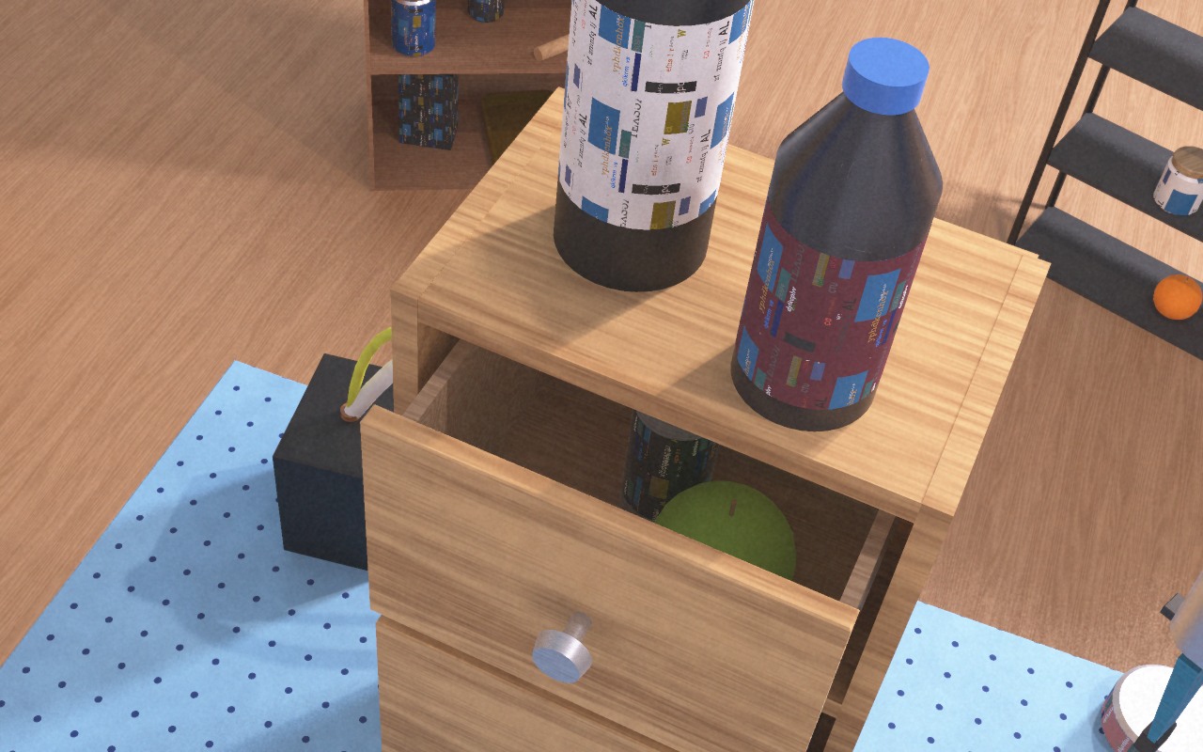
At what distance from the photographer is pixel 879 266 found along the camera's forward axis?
0.59 meters

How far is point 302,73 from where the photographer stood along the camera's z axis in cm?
293.8

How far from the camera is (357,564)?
1.21 m

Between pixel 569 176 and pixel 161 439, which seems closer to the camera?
pixel 569 176

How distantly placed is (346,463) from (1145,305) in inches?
76.53

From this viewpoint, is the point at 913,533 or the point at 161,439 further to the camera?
the point at 161,439

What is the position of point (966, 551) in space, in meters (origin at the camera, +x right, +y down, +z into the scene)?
(0.555, 0.266, 2.298)

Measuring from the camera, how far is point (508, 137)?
284.5 centimetres

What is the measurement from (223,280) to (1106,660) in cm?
152.6

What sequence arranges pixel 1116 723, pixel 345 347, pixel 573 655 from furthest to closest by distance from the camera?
pixel 345 347 > pixel 1116 723 > pixel 573 655

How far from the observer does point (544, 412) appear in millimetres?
879

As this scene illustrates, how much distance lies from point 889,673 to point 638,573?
1.966 feet

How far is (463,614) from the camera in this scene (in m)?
0.74

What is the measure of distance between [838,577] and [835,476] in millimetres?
177

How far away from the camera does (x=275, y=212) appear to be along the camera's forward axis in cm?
266.9

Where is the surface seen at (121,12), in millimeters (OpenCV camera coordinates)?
(-958, -725, 3020)

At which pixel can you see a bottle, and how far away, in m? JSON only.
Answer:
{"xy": [839, 245], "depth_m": 0.584}

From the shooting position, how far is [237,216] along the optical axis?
2.65 meters
